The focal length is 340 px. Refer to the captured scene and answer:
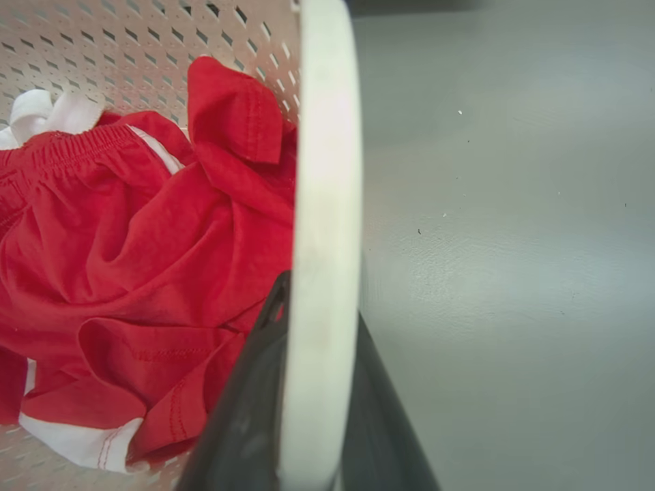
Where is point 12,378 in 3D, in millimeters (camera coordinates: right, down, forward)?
(-191, 80, 188)

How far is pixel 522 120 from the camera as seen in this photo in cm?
21.0

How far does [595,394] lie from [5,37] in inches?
14.54

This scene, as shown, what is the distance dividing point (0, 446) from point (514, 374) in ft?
0.927

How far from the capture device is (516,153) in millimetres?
208

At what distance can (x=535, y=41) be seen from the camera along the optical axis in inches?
8.53

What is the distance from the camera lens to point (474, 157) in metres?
0.211

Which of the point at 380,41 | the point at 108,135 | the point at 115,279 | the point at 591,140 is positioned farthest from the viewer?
the point at 380,41

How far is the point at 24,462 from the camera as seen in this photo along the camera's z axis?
14.8 centimetres

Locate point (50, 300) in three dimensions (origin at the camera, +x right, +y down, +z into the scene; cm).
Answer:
(-14.1, 2.8, 16.4)

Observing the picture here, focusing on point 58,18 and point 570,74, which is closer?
point 58,18

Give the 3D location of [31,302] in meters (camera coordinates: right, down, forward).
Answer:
(-0.153, 0.029, 0.165)

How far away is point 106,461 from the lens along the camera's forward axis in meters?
0.141

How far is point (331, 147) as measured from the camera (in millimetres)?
61

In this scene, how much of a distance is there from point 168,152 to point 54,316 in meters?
0.103

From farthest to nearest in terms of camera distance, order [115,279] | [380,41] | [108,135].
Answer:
[380,41], [108,135], [115,279]

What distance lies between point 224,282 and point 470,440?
16.7 cm

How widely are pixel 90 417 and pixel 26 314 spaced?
0.066m

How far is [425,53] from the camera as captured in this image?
0.226 metres

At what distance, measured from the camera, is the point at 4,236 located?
18.0 cm

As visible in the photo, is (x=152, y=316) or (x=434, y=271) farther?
(x=434, y=271)

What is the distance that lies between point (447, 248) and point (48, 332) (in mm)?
238

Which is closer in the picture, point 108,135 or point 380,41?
point 108,135
